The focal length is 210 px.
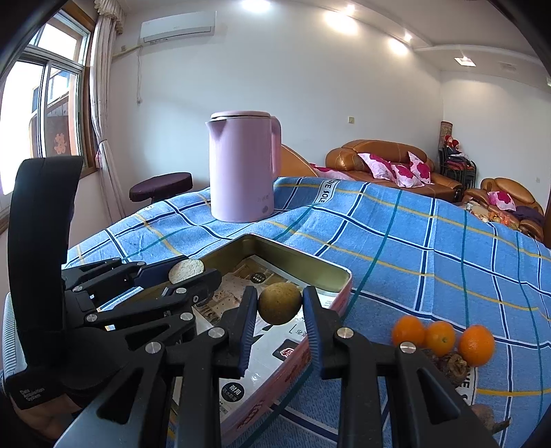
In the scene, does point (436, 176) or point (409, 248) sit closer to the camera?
point (409, 248)

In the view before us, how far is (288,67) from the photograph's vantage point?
1.802m

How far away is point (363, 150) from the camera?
224.6cm

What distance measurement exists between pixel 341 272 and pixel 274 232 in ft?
0.554

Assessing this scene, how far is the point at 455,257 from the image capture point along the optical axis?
0.264 metres

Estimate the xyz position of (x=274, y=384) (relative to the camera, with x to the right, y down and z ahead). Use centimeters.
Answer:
(-0.2, 9.6, 11.4)

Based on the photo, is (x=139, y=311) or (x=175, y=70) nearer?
(x=139, y=311)

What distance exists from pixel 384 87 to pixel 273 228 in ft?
10.614

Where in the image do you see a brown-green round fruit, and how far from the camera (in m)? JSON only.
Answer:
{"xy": [280, 302], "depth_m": 0.112}

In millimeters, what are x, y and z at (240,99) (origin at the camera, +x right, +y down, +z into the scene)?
(-385, -1437, 1838)

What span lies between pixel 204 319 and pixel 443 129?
4691 mm

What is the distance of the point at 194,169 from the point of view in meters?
2.012

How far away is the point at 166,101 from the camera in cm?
158.3

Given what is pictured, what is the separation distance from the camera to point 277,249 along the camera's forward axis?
10.16 inches

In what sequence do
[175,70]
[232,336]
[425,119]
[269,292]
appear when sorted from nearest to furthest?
[232,336] → [269,292] → [175,70] → [425,119]

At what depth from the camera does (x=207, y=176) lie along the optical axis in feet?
6.872

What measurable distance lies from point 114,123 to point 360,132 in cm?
295.8

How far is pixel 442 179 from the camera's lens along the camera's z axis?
2.404 m
